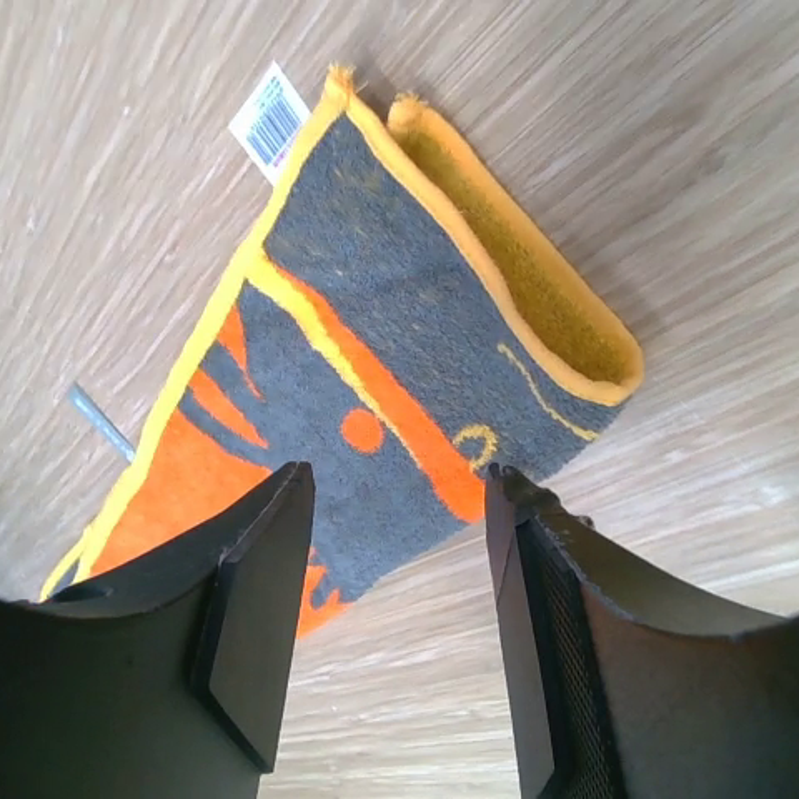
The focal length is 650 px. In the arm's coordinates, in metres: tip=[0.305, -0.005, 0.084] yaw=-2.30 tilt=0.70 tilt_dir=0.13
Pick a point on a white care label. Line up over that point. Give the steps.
White care label: at (275, 112)
Spot straight below the gripper: (512, 382)
Offset right in the image ≈ -0.094 m
Offset up in the image ≈ 0.073 m
Image right, in the arm's axes = (cos(yaw), sin(yaw)) = (cos(-2.30), sin(-2.30)) = (-0.666, -0.746)
Image up, in the arm's axes = (-sin(yaw), cos(yaw)) = (0.746, -0.666)
Move = offset right * image right + offset up * image up = -0.094 * (-0.666, -0.746) + 0.073 * (0.746, -0.666) = (0.117, 0.022) m
Target = tip + move = (0.305, -0.005) + (0.117, 0.022) = (0.422, 0.017) m
Distance to move = sqrt(0.117^2 + 0.022^2) = 0.119 m
Lined up already (within 0.02 m)? 0.119 >= 0.02, so no
